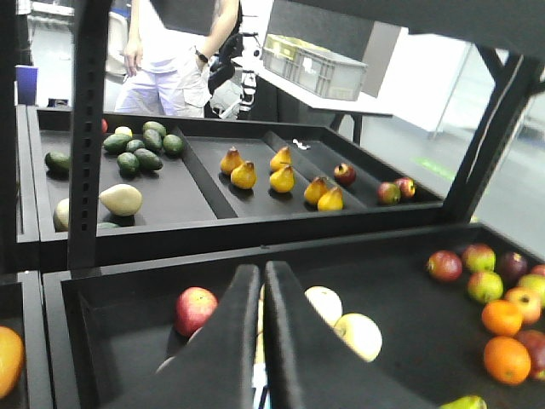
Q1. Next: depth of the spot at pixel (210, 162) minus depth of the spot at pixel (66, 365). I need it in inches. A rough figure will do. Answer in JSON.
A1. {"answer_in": 34}

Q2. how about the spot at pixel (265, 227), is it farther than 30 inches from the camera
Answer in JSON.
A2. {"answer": true}

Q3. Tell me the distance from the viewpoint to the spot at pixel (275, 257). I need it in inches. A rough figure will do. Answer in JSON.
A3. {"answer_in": 34}

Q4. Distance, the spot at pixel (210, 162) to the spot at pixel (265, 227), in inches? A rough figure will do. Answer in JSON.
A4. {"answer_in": 19}

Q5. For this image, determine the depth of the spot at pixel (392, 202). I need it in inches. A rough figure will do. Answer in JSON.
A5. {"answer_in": 54}

